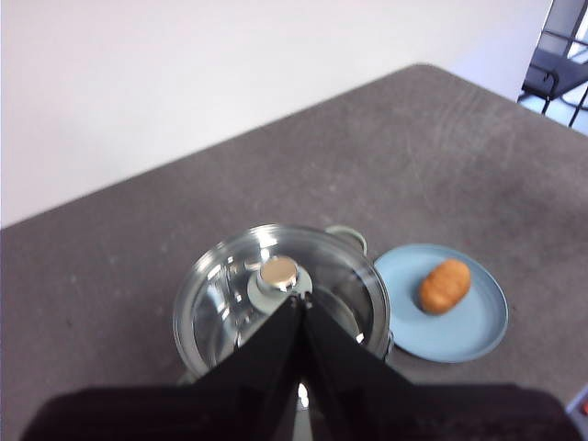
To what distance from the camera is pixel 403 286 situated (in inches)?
25.08

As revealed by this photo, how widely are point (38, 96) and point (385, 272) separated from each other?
620 mm

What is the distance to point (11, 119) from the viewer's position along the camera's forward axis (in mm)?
667

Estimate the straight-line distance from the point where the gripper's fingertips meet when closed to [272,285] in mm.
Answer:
293

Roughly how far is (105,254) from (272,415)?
711 millimetres

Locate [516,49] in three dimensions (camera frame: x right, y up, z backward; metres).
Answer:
(0.794, 0.633, -1.543)

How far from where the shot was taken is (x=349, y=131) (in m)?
0.945

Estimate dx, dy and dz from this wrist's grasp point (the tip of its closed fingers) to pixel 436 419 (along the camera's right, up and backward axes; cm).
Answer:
(1.7, 0.2, 8.1)

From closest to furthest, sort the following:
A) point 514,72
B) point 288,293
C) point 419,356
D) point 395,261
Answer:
1. point 288,293
2. point 419,356
3. point 395,261
4. point 514,72

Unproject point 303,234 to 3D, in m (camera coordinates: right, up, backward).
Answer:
(0.004, -0.018, -0.544)

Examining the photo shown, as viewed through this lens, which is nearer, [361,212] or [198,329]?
[198,329]

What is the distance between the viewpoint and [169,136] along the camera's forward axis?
33.86 inches

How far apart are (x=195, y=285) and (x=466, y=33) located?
3.964ft

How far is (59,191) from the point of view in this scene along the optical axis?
78.7 centimetres

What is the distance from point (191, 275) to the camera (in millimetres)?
501

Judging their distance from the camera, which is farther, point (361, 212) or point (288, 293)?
point (361, 212)

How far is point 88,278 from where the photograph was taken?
0.676 m

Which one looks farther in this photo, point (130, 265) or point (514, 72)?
point (514, 72)

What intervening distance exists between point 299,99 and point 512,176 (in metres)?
0.508

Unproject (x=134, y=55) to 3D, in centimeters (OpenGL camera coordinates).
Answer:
(-28.7, 28.6, -72.4)

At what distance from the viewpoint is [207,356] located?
0.452 metres

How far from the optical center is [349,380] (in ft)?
0.258

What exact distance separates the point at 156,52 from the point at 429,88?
0.679 m

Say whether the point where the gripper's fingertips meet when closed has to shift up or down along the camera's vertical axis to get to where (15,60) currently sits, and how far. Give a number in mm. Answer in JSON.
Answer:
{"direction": "up", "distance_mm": 267}

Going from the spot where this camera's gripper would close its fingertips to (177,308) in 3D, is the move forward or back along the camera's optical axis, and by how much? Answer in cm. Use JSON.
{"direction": "forward", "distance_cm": 33.8}

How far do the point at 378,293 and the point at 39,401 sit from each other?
1.492 feet

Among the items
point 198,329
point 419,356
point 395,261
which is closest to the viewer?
point 198,329
